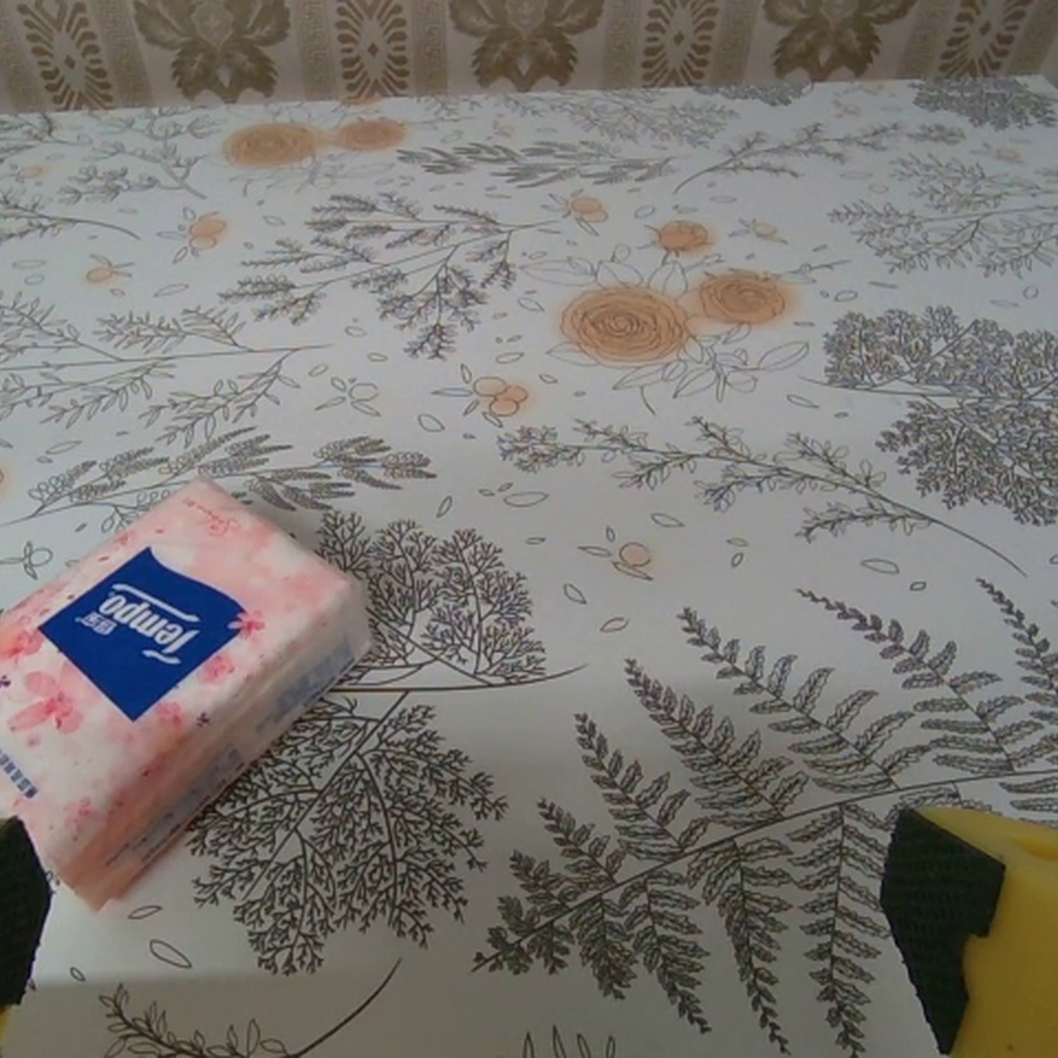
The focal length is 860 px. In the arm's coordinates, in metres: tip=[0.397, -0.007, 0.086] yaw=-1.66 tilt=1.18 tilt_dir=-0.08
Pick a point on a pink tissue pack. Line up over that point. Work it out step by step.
Pink tissue pack: at (142, 688)
Where the gripper would land: (477, 1019)
Gap right in the picture: about -0.060 m
Gap up in the picture: about 0.049 m
Picture right, in the arm's axes = (cos(yaw), sin(yaw)) = (cos(-1.66), sin(-1.66)) = (-0.089, -0.996)
Picture up, in the arm's axes = (-sin(yaw), cos(yaw)) = (0.996, -0.089)
Move = gap right * picture right + gap up * picture up = -0.060 * (-0.089, -0.996) + 0.049 * (0.996, -0.089) = (0.054, 0.055) m
Target = tip + move = (0.397, -0.007) + (0.054, 0.055) = (0.451, 0.048) m
Length of the move = sqrt(0.054^2 + 0.055^2) = 0.077 m
Lined up before the move (within 0.02 m)? 0.077 >= 0.02, so no
